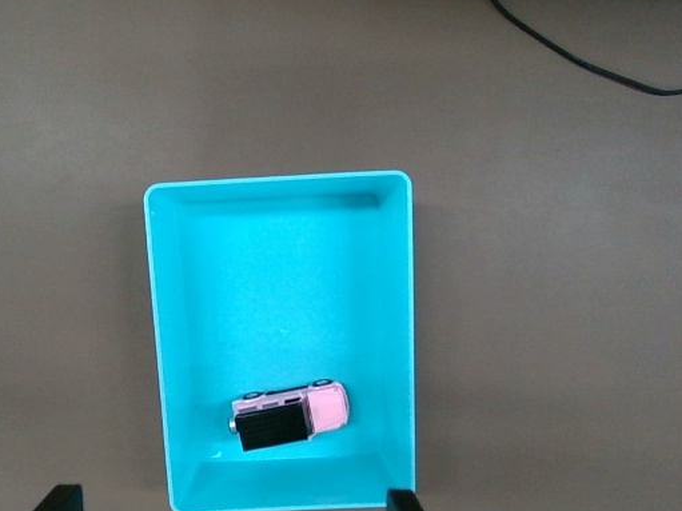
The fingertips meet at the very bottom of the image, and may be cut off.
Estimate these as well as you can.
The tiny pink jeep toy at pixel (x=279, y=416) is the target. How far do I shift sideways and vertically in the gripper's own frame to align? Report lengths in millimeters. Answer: Right: 21 mm; down: 93 mm.
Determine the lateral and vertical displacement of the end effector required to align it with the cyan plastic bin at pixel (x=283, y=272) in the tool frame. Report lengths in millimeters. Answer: Right: 26 mm; up: 55 mm.
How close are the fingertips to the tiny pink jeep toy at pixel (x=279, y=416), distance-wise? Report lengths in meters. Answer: Approximately 0.379 m.
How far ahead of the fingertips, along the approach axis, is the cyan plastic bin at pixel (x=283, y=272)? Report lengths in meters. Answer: Approximately 0.413 m.
